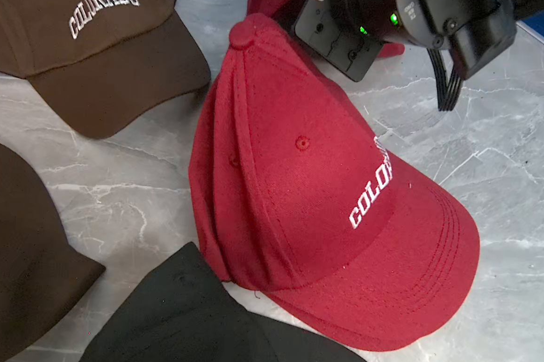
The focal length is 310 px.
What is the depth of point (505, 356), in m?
0.267
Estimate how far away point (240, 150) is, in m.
0.191
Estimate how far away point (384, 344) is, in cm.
24.2
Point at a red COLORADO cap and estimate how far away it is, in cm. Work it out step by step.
Location: (326, 226)
Endpoints: (204, 108), (433, 331)
Span in pixels = sqrt((433 - 204)^2 + (331 - 108)^2) = 320 px
Physical span ≈ 22.4 cm
Distance from the camera = focal length * physical span / span in pixels = 310 * 22.4 / 320 = 21.7 cm
